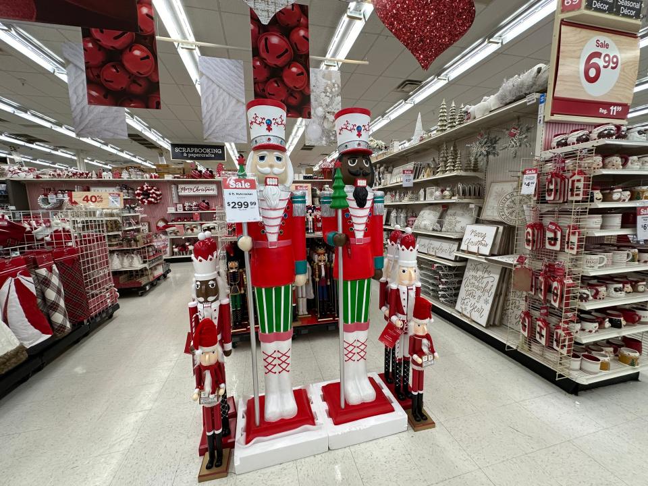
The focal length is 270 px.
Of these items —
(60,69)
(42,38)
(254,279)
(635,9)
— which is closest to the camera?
(254,279)

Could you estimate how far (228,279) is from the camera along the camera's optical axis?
283 centimetres

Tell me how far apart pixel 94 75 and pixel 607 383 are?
5.34m

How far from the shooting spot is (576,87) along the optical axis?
2113 millimetres

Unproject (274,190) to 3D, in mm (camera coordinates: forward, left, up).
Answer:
(1540, 287, 303)

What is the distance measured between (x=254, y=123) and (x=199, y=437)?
2.05 m

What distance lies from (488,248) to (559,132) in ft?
4.00

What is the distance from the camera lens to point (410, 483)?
1.46m

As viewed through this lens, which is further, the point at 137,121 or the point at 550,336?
the point at 137,121

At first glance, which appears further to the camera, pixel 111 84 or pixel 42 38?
pixel 42 38

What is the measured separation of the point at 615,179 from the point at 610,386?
1741 mm

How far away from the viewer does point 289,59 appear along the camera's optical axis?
2.71 metres

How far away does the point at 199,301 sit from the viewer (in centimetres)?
152

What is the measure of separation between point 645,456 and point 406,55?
5550 millimetres

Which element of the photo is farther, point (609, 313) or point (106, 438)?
point (609, 313)

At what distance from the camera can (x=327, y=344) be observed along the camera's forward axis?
9.77 ft

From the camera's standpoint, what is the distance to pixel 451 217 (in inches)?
142

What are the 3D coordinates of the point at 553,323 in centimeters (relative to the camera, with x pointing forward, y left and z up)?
(229, -198, -70)

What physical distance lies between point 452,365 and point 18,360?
3.69m

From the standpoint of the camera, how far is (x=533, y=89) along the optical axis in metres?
2.35

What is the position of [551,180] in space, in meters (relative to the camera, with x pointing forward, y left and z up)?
(2.09, -1.78, 0.49)

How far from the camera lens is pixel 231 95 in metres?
3.00

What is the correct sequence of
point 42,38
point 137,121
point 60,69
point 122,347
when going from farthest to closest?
point 137,121 → point 60,69 → point 42,38 → point 122,347
